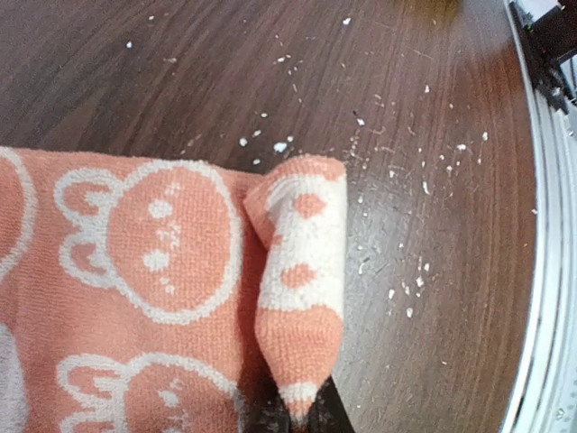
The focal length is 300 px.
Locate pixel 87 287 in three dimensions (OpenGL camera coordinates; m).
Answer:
(-0.068, -0.020, -0.082)

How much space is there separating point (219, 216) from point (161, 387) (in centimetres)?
6.0

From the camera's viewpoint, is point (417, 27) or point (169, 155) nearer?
point (169, 155)

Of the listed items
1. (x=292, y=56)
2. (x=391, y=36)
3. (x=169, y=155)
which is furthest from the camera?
(x=391, y=36)

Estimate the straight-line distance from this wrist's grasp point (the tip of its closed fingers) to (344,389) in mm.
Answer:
29

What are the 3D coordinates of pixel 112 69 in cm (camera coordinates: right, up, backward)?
(-8.4, 7.1, -10.8)

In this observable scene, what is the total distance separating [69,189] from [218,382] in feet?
0.270

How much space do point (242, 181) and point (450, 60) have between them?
185mm

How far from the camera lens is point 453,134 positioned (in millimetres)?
160

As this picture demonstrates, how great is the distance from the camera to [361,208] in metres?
0.129

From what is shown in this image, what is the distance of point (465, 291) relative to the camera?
0.456 ft

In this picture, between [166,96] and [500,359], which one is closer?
[166,96]

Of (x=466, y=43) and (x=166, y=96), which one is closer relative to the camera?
(x=166, y=96)

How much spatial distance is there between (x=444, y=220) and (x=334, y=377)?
9.4cm

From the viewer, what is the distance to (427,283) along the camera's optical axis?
132 millimetres

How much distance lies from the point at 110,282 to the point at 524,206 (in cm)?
23.9

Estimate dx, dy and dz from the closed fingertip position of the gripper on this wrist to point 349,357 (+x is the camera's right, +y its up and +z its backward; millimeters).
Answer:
(20, 0, -21)

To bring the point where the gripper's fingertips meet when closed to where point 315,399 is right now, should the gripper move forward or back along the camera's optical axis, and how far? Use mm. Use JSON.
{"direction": "back", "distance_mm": 20}

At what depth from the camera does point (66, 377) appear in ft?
0.238

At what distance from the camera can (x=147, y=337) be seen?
84 millimetres

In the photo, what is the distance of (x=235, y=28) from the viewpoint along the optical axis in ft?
0.430

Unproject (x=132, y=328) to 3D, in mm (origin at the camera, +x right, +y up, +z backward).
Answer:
(-52, -33, -84)

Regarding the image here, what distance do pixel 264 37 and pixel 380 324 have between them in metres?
0.148

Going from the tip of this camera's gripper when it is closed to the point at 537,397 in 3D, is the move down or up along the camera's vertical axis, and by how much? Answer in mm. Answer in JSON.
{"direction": "down", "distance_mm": 69}

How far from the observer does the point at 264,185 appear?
0.089m

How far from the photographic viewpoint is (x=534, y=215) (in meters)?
0.175

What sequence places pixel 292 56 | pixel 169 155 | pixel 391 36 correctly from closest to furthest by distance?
pixel 169 155 < pixel 292 56 < pixel 391 36
